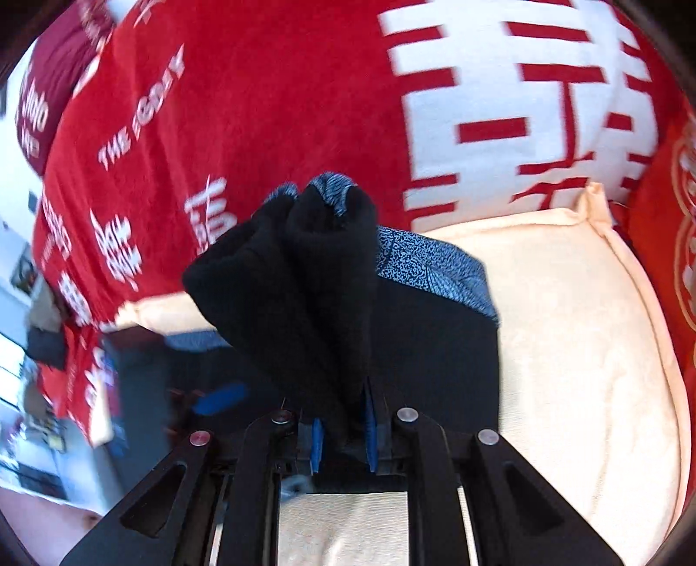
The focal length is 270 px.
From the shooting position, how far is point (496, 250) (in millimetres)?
253

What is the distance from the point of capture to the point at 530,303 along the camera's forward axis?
20.7 centimetres

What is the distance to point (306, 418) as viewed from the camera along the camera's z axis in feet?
0.270

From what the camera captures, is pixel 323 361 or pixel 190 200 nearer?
pixel 323 361

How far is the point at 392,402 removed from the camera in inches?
3.46

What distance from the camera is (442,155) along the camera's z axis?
22.3 cm

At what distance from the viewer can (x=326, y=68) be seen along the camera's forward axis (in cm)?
18.3

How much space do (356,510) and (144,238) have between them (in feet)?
1.779

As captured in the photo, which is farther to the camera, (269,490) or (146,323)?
(146,323)

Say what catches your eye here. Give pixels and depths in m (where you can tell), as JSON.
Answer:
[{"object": "cream cushion", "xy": [566, 327], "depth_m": 0.179}, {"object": "red embroidered cushion", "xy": [670, 218]}, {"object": "pants", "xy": [313, 270]}]

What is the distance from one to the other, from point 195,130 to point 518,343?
422 millimetres

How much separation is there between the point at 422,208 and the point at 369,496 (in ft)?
0.932

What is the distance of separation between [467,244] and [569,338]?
150 mm

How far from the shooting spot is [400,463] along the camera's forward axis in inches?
2.70

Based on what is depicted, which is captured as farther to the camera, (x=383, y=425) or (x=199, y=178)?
(x=199, y=178)

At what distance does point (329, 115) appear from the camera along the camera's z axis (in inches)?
8.48

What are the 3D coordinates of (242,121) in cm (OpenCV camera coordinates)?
(-11.1, -19.4, 23.4)

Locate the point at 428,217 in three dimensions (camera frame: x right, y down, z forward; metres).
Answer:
(0.095, -0.090, 0.283)
